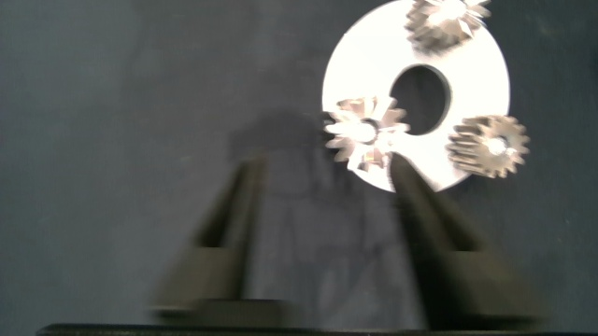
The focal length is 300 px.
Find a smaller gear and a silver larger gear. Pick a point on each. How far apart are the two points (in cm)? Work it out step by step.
Smaller gear: pixel (366, 117), depth ≈ 19.4 cm
Silver larger gear: pixel (487, 148), depth ≈ 20.1 cm
Offset in the image plane ≈ 8.5 cm
Depth offset = 20.1 - 19.4 = 0.7 cm
Distance = √(offset in the image plane² + depth offset²) = √(8.5² + 0.7²) = 8.5 cm
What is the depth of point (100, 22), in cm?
19.5
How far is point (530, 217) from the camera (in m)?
0.25
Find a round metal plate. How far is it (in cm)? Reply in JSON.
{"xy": [375, 55], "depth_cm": 21.0}
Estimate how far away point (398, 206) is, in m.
0.11
